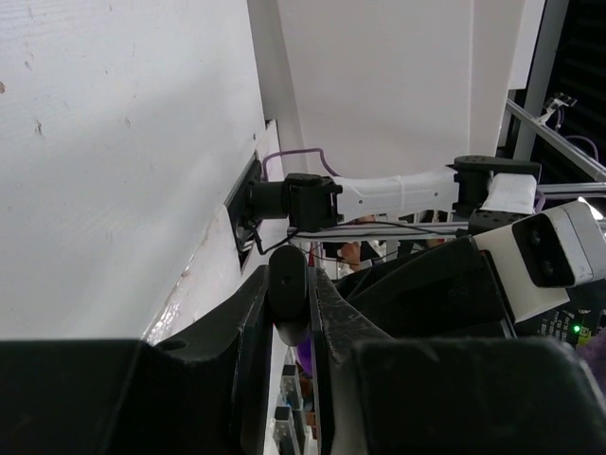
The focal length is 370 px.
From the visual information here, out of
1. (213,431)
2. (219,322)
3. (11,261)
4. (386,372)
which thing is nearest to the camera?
(386,372)

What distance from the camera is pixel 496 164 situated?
0.539 meters

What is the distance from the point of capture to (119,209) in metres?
0.285

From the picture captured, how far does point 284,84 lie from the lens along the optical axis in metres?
0.807

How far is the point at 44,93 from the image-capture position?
8.47 inches

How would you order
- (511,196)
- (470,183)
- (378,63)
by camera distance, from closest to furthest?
(511,196) → (470,183) → (378,63)

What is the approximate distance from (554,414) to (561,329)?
10.92 inches

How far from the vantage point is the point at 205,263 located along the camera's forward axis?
44.3 cm

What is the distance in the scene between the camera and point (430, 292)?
0.237 metres

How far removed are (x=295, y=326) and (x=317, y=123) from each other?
80.2 cm

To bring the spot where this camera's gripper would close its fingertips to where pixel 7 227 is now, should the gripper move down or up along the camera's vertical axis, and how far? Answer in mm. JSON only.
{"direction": "up", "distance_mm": 19}

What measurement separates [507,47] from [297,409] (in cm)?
96.3

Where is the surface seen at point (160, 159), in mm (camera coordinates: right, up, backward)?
(-136, 69, -346)

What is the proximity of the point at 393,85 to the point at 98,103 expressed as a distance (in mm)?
715

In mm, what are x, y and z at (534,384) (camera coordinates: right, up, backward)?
(20, -13, -32)

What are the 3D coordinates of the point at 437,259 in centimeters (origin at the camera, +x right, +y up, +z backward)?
(8.2, -1.6, -22.9)

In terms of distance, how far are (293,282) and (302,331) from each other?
0.020 meters

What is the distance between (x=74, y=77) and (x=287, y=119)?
0.642m

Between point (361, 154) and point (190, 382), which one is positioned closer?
point (190, 382)

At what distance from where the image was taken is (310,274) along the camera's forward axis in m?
0.128

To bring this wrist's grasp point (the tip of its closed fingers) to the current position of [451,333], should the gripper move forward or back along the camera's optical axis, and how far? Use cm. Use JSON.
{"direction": "forward", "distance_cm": 7.8}

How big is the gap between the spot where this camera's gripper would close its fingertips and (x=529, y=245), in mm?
154

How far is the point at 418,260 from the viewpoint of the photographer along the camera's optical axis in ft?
0.766

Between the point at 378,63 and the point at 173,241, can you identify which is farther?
the point at 378,63

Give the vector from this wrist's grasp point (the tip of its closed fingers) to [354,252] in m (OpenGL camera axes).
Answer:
(0.224, -0.072, -1.507)

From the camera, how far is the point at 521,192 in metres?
0.465

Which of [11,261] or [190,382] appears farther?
[11,261]
